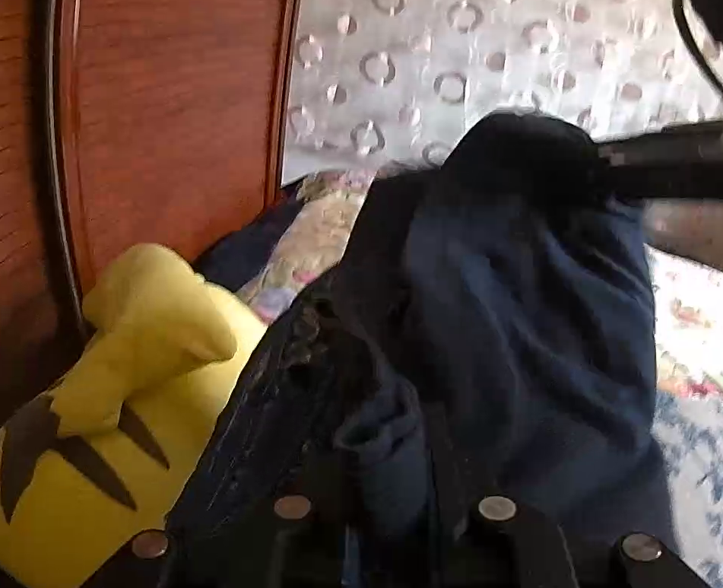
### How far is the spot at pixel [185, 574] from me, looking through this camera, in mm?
~64 mm.

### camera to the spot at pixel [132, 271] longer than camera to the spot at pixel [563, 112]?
No.

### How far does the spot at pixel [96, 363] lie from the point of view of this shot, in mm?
~315 mm.

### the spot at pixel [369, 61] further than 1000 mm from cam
Yes.

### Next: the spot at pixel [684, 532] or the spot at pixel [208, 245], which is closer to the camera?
The spot at pixel [684, 532].

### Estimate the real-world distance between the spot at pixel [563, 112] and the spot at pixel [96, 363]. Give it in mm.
~1948 mm.

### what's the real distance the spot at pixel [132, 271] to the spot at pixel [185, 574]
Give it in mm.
~371 mm.

